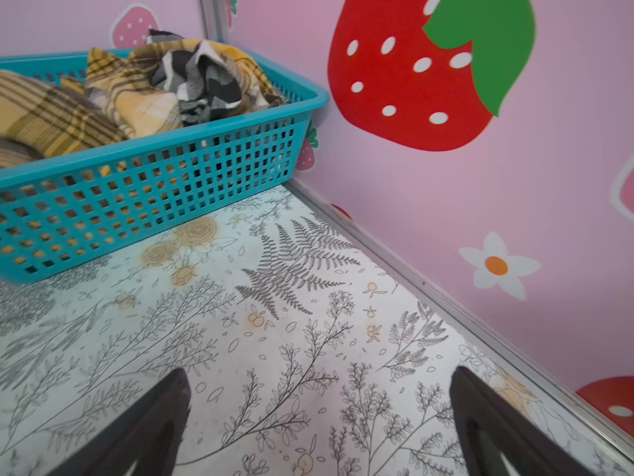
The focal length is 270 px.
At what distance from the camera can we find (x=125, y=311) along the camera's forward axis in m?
0.220

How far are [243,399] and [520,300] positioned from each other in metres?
0.237

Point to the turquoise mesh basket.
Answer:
(150,193)

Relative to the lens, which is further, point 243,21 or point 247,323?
point 243,21

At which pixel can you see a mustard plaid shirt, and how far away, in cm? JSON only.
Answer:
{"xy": [38, 111], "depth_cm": 21.1}

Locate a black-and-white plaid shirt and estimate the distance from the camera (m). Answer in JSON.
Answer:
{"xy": [207, 82], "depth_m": 0.239}

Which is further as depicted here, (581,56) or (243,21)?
(243,21)

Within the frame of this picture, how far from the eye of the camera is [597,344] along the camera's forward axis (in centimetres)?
19.9

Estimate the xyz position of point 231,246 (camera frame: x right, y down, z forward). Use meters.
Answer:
(-0.088, 0.008, 0.275)

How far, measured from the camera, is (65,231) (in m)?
0.214

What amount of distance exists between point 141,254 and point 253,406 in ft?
0.576

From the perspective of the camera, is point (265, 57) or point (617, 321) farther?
point (265, 57)

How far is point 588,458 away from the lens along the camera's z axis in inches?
6.84

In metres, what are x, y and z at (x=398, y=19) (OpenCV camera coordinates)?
(0.069, -0.176, 0.224)

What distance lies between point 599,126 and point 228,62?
0.280 meters

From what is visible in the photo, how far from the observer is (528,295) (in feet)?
0.733

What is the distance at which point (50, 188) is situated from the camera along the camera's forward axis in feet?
0.604

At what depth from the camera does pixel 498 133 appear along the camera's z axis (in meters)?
0.201

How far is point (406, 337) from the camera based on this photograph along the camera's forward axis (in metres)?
0.221

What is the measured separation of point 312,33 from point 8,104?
0.907 ft
